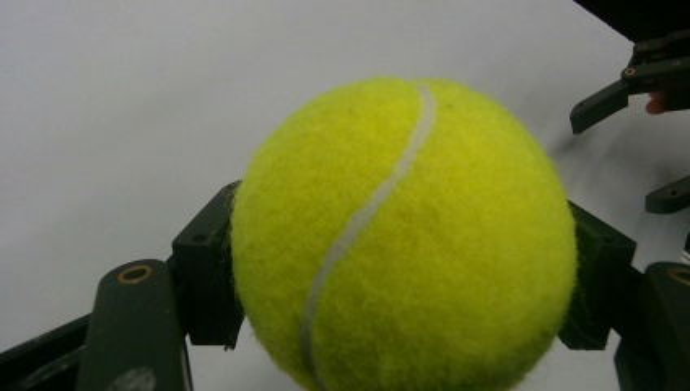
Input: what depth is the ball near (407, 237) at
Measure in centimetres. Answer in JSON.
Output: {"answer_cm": 4.0}
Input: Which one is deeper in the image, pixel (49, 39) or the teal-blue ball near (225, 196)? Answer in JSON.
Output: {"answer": null}
